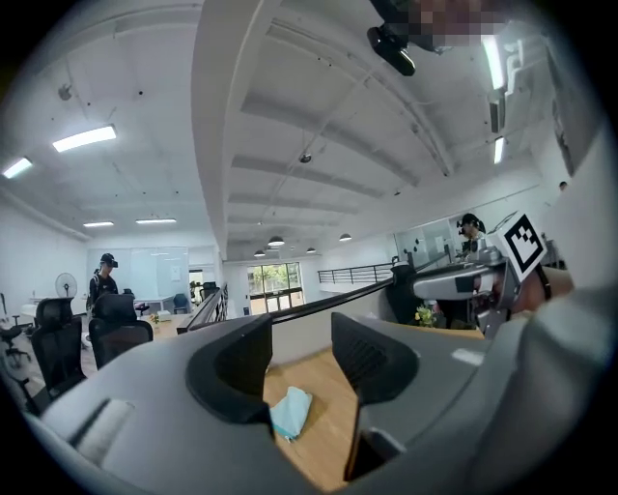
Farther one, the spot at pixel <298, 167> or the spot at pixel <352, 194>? spot at pixel <352, 194>
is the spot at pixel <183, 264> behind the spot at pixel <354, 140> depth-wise yes
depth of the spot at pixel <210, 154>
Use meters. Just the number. 0.90
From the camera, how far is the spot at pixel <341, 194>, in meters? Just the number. 5.21
